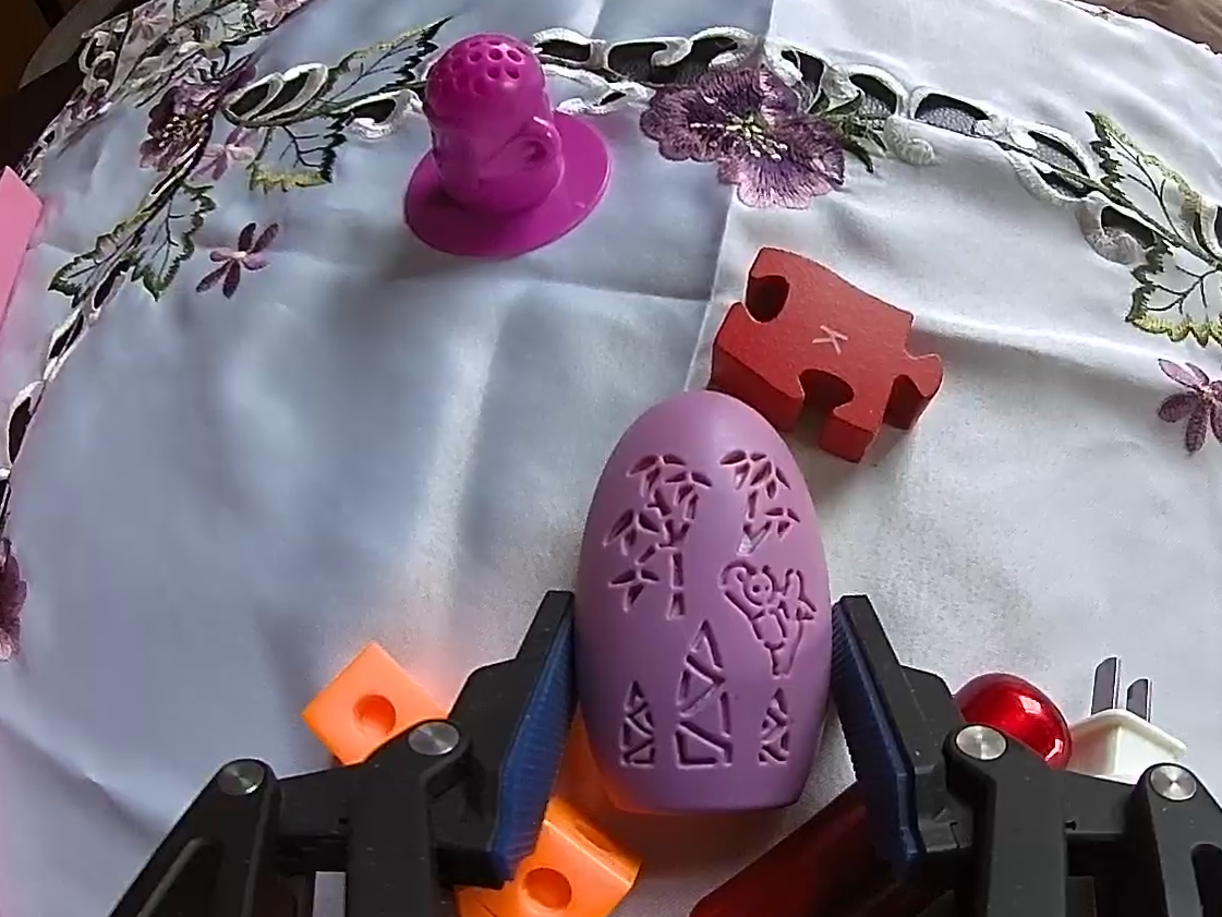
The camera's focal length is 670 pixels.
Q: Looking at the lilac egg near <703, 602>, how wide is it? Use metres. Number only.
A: 0.04
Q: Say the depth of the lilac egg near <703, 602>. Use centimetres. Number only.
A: 10
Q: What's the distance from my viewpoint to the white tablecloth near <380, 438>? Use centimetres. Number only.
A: 13
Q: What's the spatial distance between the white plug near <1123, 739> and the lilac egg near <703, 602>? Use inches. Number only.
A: 3
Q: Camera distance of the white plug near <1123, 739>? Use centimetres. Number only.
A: 9
